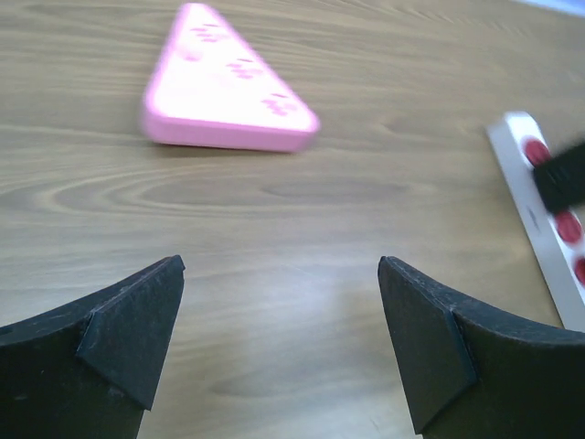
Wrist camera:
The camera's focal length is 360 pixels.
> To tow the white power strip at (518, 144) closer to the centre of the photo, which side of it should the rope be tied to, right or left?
left
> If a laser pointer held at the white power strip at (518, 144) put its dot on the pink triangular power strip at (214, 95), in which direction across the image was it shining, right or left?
left
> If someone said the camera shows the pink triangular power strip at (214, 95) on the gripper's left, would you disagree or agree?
agree
